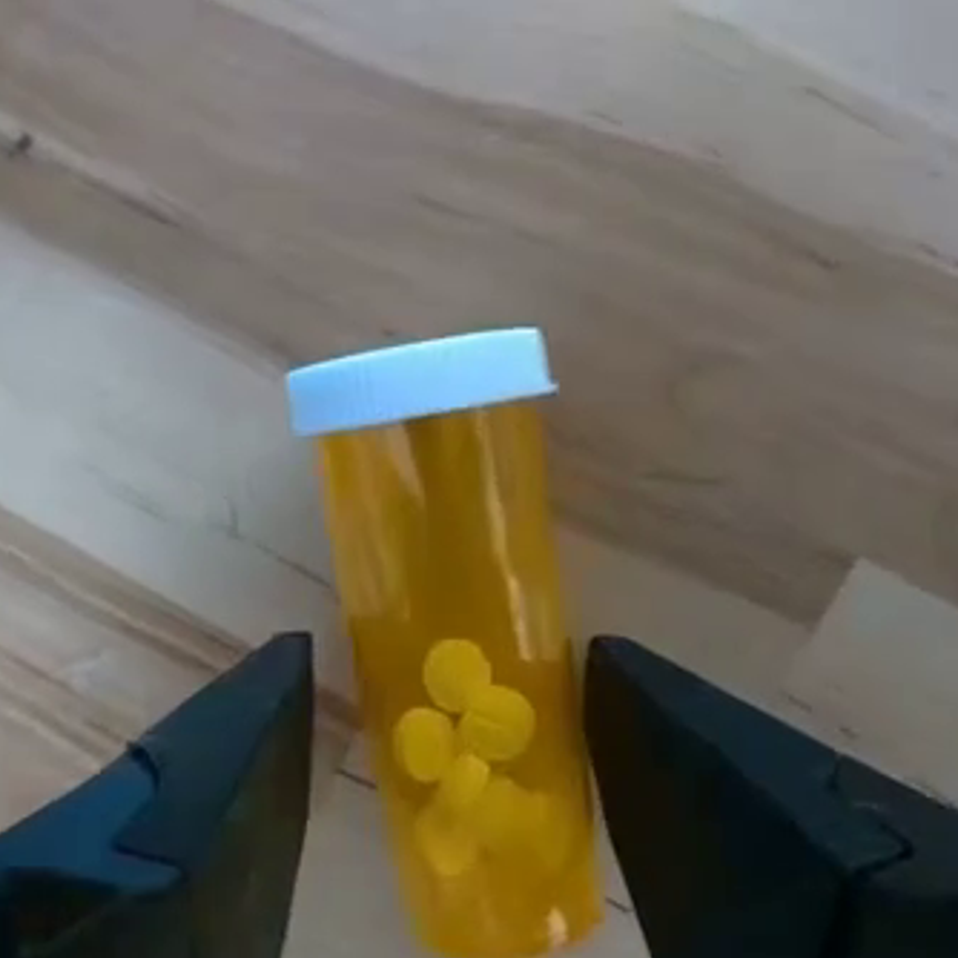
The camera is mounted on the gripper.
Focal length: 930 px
Question: Set the gripper width for the yellow-orange medicine bottle: how wide is it?
Answer: about 2.1 cm

Question: please estimate depth for the yellow-orange medicine bottle
Answer: about 8.8 cm

Question: Measure longest side of the yellow-orange medicine bottle.
Answer: about 6.3 cm

